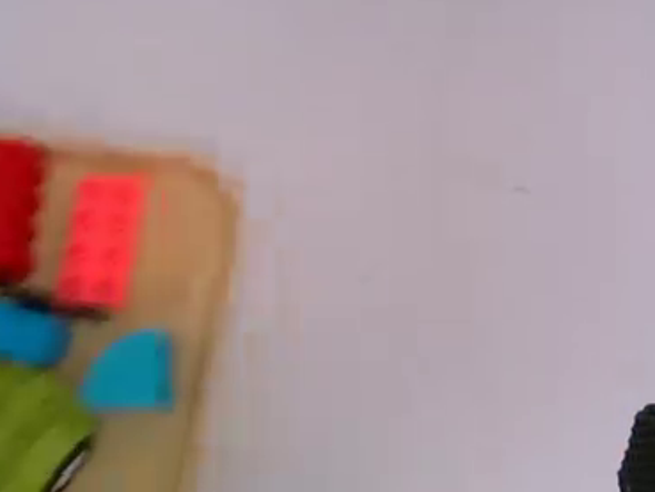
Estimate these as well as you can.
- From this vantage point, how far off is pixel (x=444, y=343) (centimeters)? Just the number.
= 32.4
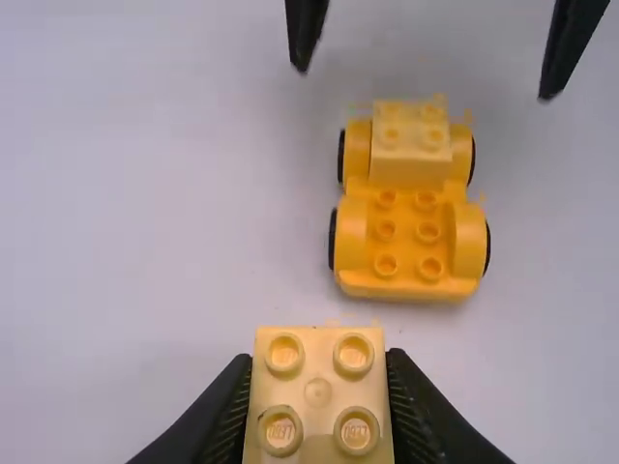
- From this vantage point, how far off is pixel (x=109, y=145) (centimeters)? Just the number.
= 21.9
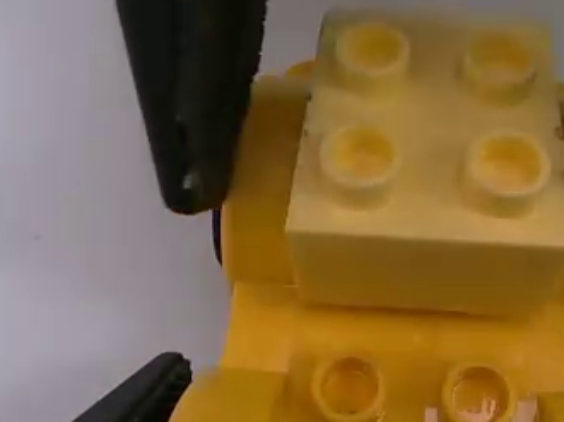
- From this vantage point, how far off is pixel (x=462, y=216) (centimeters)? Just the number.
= 7.5
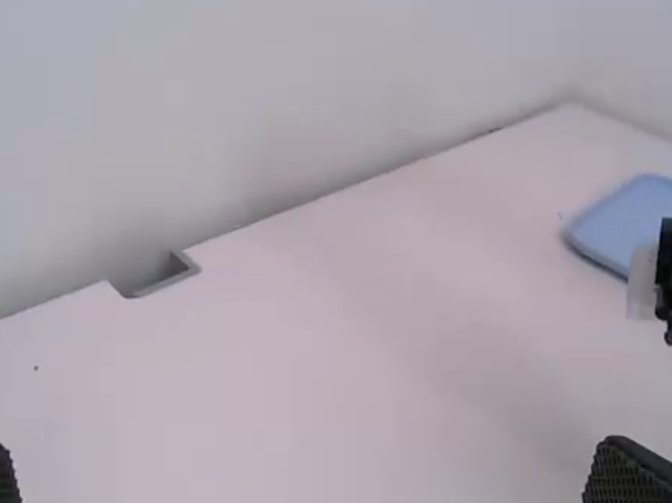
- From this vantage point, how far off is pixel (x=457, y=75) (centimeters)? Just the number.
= 70.7
